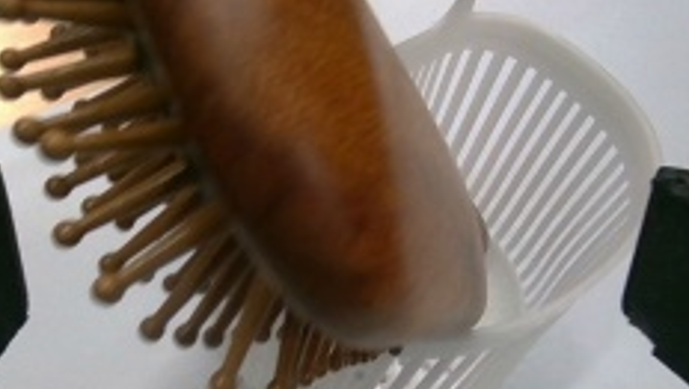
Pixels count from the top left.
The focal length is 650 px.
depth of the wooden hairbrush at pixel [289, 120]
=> about 0.05 m
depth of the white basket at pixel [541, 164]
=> about 0.24 m
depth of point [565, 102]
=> about 0.23 m
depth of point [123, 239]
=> about 0.25 m
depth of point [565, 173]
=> about 0.23 m
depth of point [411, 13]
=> about 0.41 m
